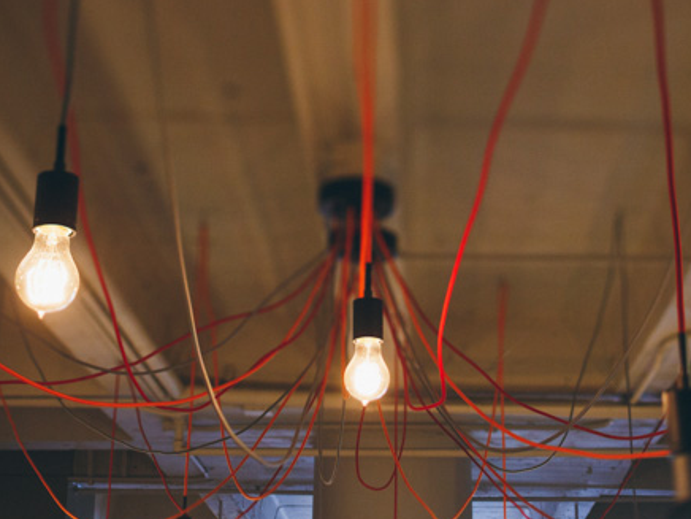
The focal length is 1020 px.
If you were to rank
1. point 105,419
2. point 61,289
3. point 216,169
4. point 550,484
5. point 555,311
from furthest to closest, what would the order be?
point 550,484 > point 105,419 > point 555,311 > point 216,169 > point 61,289

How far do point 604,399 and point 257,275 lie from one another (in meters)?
2.20

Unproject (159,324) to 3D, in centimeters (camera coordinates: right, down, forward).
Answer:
(-96, 33, 527)

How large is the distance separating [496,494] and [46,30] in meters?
6.03

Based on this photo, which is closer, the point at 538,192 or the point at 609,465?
the point at 538,192

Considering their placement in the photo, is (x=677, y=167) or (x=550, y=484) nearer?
(x=677, y=167)

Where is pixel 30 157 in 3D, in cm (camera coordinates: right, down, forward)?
(-105, -34, 346)

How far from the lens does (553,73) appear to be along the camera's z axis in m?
3.26

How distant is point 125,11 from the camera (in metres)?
3.05

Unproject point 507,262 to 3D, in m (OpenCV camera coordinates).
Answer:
(0.73, 0.01, 4.58)

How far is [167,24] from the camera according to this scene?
3.11m

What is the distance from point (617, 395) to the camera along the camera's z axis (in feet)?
18.8

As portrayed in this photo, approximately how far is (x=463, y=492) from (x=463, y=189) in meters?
3.10

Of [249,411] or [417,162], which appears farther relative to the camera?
[249,411]

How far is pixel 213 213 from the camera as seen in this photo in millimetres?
4255

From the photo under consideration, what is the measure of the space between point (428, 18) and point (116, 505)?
275 inches

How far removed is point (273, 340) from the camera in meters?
5.59

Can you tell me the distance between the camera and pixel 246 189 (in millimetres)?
4069

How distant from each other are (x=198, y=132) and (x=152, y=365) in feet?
6.45

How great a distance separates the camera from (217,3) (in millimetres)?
3011

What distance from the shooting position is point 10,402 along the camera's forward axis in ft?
17.9

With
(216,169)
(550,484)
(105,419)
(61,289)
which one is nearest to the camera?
(61,289)

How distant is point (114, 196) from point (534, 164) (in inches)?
65.6
